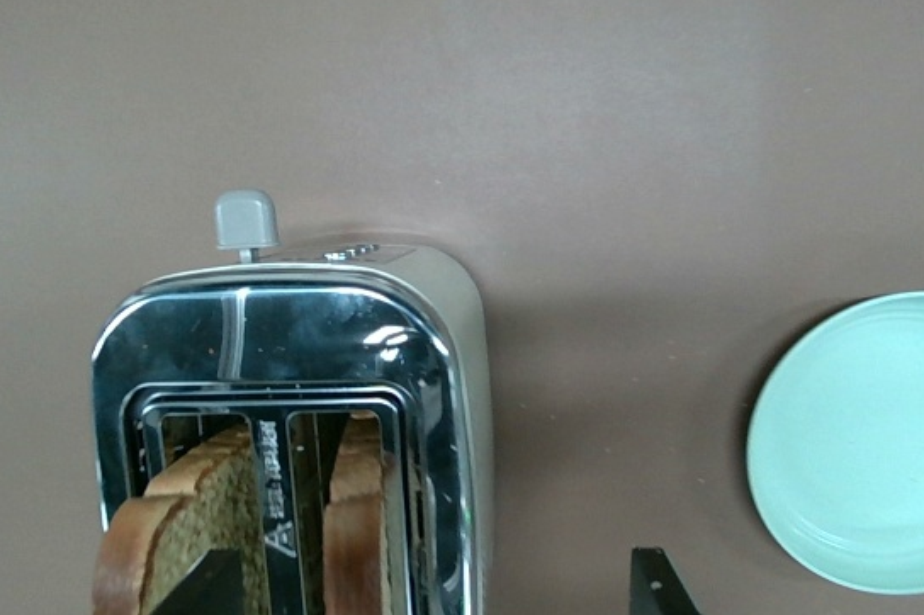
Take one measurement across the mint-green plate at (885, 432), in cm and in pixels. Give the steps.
Actual size ≈ 19.5 cm
Edges: (883, 298), (883, 592)
Apparent size = 592 - 298 = 294 px
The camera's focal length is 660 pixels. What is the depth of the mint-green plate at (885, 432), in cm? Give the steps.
Depth = focal length × actual size / apparent size = 660 × 19.5 / 294 = 43.8 cm
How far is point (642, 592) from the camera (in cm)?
13.6
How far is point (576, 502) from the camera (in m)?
0.448
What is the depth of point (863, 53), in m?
0.393
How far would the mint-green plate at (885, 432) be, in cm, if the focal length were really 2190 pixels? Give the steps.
Depth = focal length × actual size / apparent size = 2190 × 19.5 / 294 = 145.3 cm
